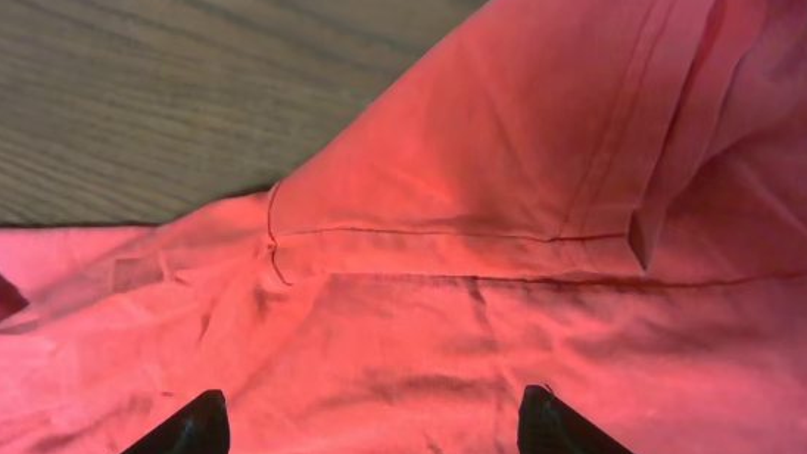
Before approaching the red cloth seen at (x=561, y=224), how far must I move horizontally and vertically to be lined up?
6.4 centimeters to the right and 1.3 centimeters up
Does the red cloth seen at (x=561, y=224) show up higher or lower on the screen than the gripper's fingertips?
higher
